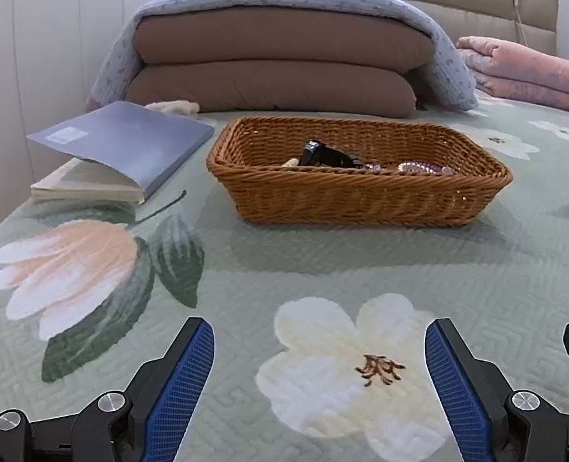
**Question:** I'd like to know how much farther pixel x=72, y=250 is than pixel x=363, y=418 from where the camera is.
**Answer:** about 13.3 cm

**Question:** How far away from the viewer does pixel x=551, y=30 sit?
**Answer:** about 148.9 cm

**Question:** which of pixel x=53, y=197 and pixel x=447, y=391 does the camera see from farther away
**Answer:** pixel x=53, y=197

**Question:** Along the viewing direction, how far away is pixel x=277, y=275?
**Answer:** about 29.0 cm

